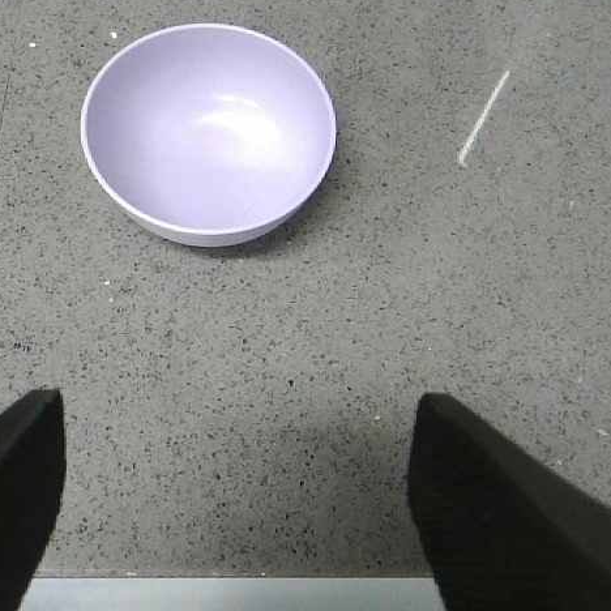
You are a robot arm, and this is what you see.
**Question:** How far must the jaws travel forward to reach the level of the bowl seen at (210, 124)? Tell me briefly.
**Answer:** It's 0.296 m.

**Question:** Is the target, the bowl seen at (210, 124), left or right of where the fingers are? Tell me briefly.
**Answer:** That's left.

